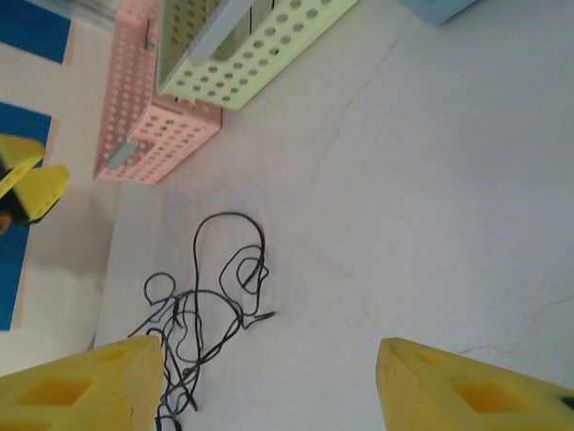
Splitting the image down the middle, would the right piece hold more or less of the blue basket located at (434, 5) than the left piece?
More.
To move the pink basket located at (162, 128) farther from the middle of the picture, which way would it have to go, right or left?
Left.
